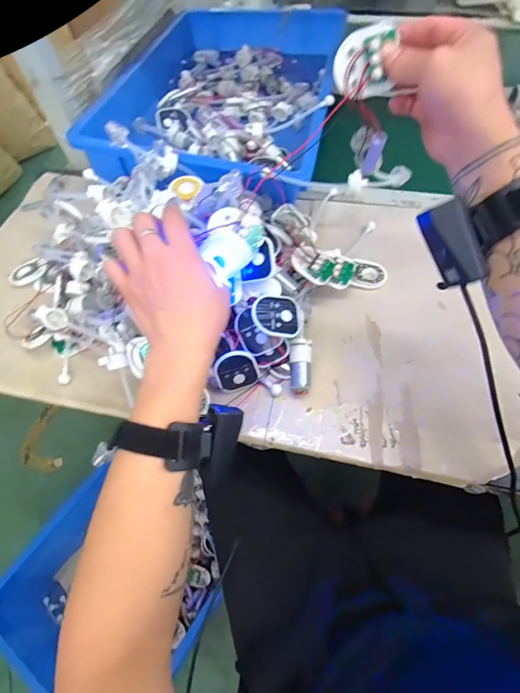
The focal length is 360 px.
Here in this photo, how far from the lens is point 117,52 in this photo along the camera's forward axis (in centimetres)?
69.0

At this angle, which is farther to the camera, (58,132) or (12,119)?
(12,119)

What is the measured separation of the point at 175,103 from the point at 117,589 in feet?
2.569

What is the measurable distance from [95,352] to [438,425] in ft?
1.417

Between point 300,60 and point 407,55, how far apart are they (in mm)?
711

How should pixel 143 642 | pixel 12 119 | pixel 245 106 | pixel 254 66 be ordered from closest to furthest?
pixel 143 642
pixel 245 106
pixel 254 66
pixel 12 119

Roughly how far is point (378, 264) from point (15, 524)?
1508 mm

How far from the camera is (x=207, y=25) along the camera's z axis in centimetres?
88.5

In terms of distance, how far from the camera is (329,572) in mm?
441

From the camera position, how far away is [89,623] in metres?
0.232

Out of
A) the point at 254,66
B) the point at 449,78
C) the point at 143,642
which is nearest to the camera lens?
the point at 143,642

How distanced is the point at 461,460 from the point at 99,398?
42.9 centimetres

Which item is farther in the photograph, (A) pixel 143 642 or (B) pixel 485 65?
(B) pixel 485 65

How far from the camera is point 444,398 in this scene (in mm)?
423

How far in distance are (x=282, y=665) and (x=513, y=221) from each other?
485mm

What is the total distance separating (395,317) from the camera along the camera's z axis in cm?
48.3

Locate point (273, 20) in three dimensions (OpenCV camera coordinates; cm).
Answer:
(3.3, -77.1, 86.1)

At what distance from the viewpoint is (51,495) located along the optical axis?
3.828 ft

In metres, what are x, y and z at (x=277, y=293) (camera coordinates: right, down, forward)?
(0.021, -0.063, 0.427)

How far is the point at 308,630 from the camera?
0.399 m

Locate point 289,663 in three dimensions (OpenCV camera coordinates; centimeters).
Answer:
(3.2, 33.9, 38.7)

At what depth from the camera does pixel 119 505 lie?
0.257m
